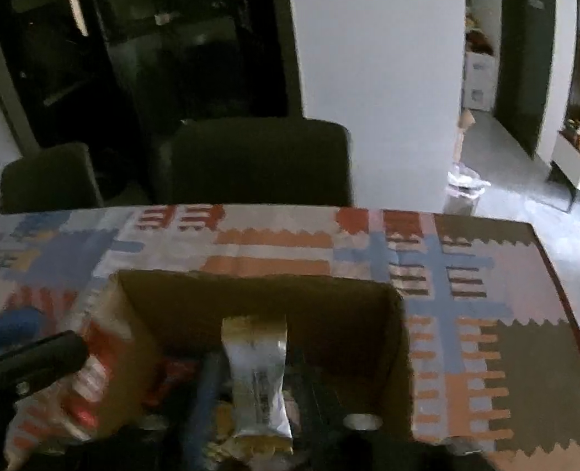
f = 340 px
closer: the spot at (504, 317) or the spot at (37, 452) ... the spot at (37, 452)
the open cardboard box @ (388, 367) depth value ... 0.237 m
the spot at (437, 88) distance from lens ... 1.084 m
